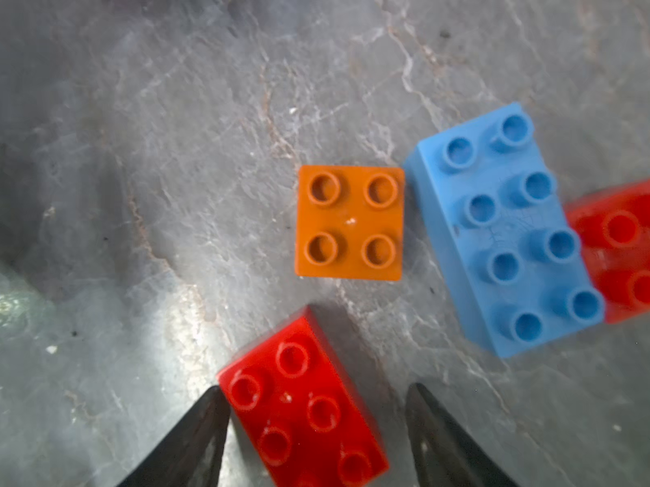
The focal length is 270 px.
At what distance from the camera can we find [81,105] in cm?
10.4

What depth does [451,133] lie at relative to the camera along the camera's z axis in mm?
83

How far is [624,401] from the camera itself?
0.097 meters

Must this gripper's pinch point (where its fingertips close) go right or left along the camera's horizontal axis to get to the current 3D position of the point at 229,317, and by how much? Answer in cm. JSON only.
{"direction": "left", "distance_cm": 3.3}

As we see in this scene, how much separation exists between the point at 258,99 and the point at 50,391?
131mm

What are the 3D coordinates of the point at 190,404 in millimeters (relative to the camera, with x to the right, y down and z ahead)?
(-50, 56, 100)

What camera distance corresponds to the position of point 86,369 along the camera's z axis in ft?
0.330

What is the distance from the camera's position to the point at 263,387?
79 mm

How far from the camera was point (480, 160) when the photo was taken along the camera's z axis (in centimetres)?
8.2

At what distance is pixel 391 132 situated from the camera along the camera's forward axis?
0.334 feet

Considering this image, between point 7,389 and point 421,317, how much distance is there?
160 mm

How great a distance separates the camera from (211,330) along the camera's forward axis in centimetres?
10.0

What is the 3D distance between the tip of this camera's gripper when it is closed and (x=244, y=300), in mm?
41

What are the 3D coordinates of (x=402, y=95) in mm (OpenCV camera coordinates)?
(29, -51, 102)

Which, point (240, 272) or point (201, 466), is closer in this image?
point (201, 466)

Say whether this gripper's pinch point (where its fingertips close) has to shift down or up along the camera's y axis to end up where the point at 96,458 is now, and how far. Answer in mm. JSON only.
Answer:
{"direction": "down", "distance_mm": 25}

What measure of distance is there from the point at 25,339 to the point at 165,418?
62mm

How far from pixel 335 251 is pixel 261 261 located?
3.6 cm

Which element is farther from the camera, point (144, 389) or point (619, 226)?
point (144, 389)

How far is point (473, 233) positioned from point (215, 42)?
0.372ft

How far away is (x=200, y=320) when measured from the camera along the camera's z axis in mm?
101

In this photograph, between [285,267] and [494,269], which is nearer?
[494,269]

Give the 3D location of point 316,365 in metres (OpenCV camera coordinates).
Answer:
(-0.003, 0.034, 0.082)

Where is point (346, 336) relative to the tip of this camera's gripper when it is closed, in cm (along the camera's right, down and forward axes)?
(1.1, -1.9, 0.4)

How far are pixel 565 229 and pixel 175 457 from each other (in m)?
0.114
